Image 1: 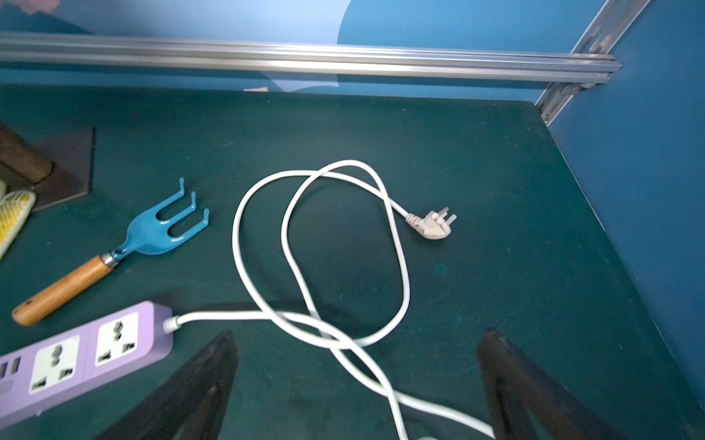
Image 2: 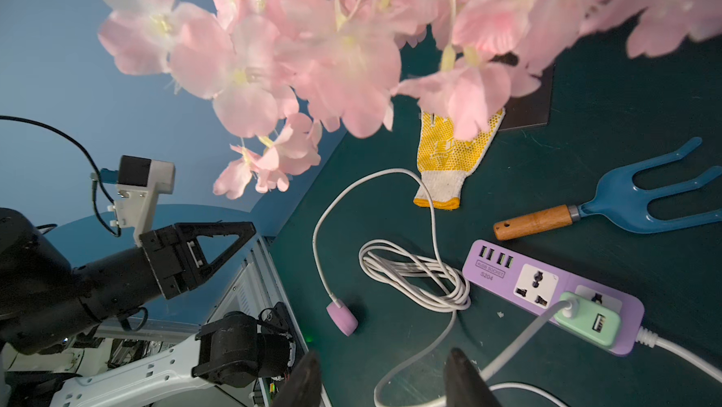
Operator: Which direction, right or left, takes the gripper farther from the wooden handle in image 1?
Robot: right
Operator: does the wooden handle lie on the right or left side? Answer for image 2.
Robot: right
